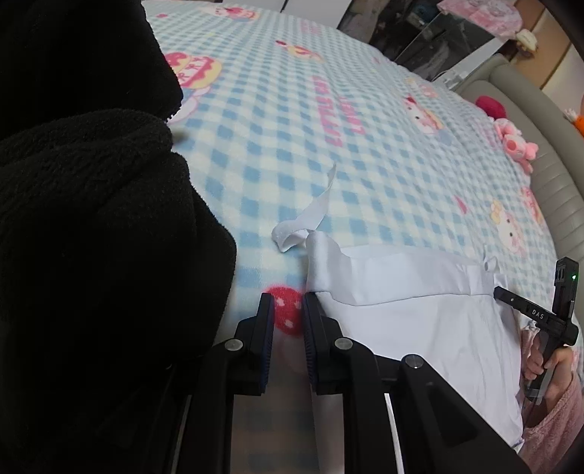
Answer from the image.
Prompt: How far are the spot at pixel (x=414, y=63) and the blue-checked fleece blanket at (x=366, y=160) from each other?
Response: Just about 71.0 inches.

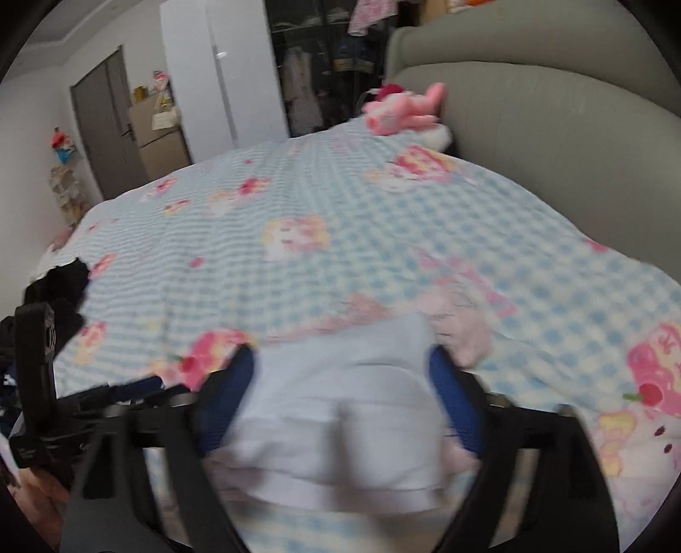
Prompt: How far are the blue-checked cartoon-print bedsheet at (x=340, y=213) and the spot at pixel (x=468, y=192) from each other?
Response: Just about 8.7 inches.

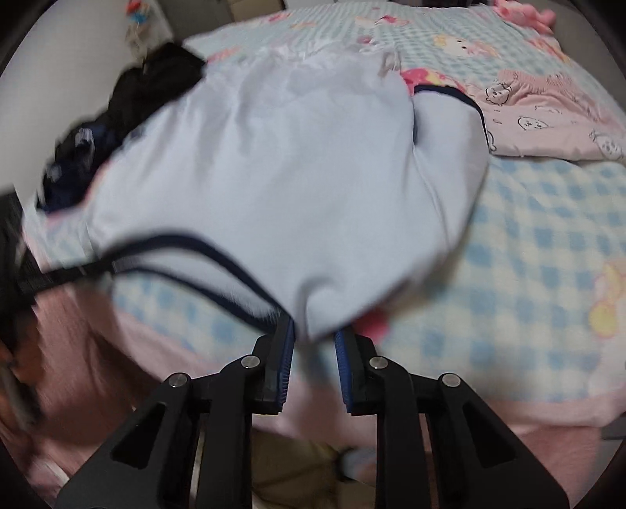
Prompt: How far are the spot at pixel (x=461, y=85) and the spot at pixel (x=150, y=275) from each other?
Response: Just about 16.9 inches.

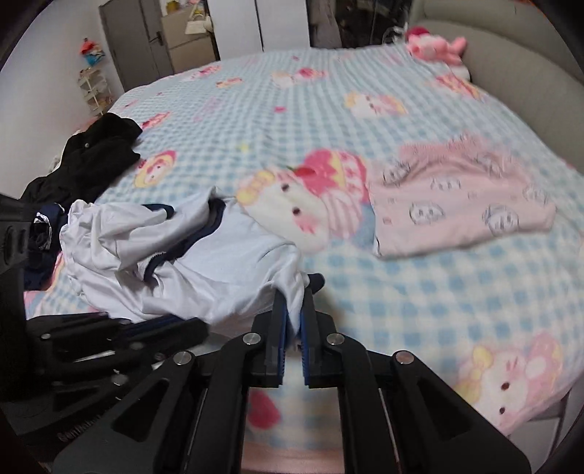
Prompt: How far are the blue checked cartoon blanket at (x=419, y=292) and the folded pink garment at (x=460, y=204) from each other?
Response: Just about 4.5 inches.

